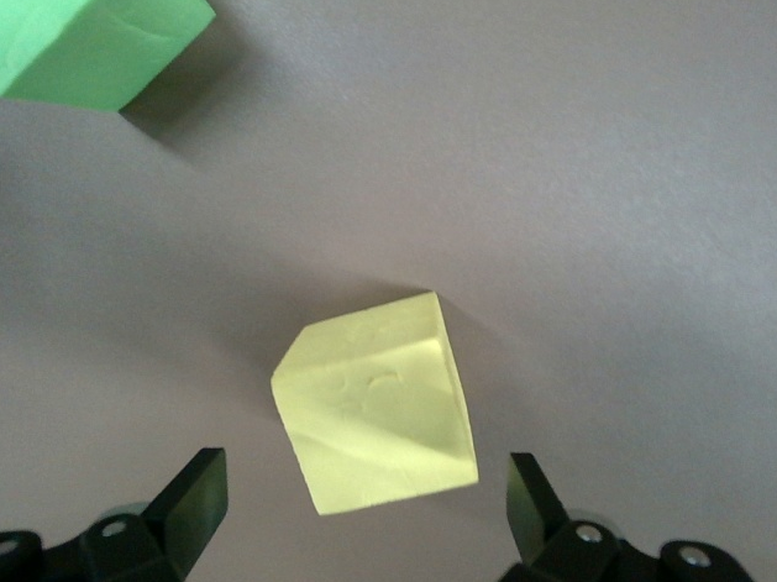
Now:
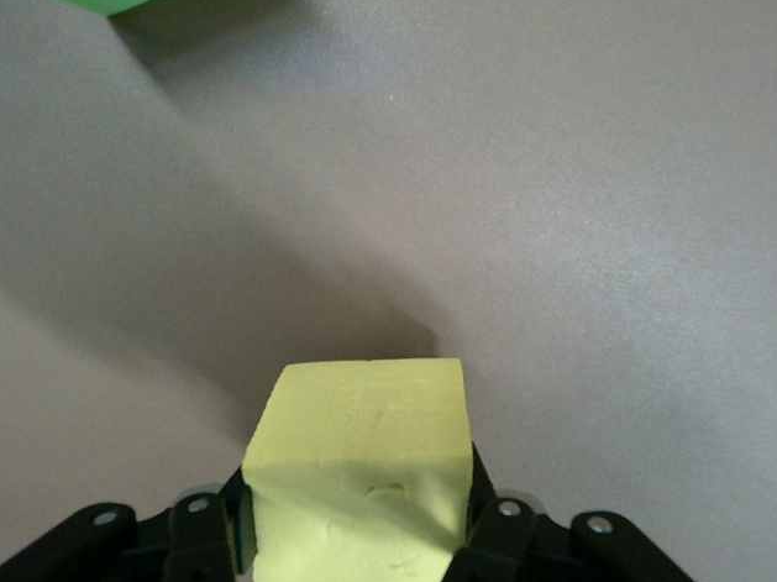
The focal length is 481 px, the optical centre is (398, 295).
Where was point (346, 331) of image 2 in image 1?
[369, 298]
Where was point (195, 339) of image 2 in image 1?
[252, 342]
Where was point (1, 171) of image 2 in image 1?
[74, 253]
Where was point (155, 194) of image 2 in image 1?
[189, 234]
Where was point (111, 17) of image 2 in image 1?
[121, 111]
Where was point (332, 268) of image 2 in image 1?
[342, 249]
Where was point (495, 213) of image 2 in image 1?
[458, 161]
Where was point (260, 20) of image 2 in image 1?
[228, 73]
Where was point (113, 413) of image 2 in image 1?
[206, 424]
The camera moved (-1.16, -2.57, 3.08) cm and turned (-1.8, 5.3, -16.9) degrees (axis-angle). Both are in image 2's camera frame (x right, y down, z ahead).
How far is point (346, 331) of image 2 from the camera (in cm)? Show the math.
Match in image 1: (369, 298)
Lens distortion: small
With the camera's turn undone = (369, 298) rotated by (1.8, -5.3, 16.9) degrees = (327, 268)
Parallax in y = 268 − 331 = -63 px
Pixels from centre = 268 − 295 = -27 px
Depth = (focal length × move down − pixels from centre × move ahead) ÷ parallax = (481 × (-2.57) − (-27) × 3.08) ÷ (-63) = (-1236.17 − (-83.16)) ÷ (-63) = -1153.01 ÷ (-63) = 18.3 cm
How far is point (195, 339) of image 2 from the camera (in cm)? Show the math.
Match in image 1: (252, 342)
Lens distortion: small
With the camera's turn undone = (252, 342) rotated by (1.8, -5.3, 16.9) degrees = (197, 276)
Parallax in y = 276 − 339 = -63 px
Pixels from centre = 276 − 295 = -19 px
Depth = (focal length × move down − pixels from centre × move ahead) ÷ parallax = (481 × (-2.57) − (-19) × 3.08) ÷ (-63) = (-1236.17 − (-58.52)) ÷ (-63) = -1177.65 ÷ (-63) = 18.7 cm
